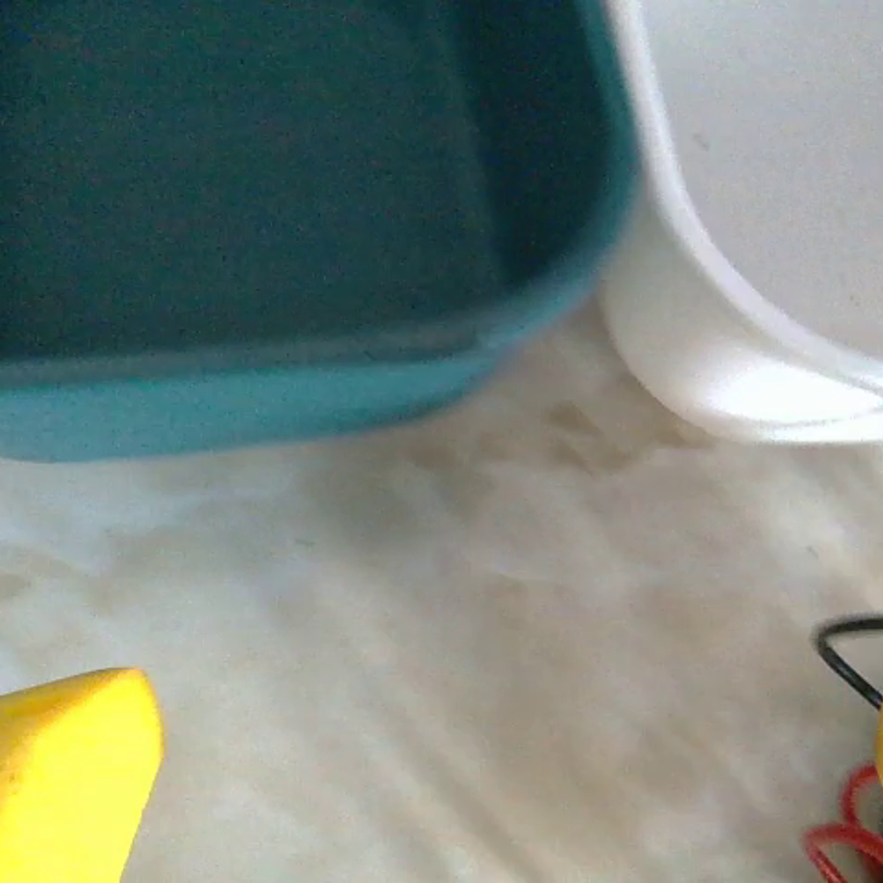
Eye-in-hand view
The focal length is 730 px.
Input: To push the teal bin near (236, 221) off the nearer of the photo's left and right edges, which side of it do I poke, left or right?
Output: Right
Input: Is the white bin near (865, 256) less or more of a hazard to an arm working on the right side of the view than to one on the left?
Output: More
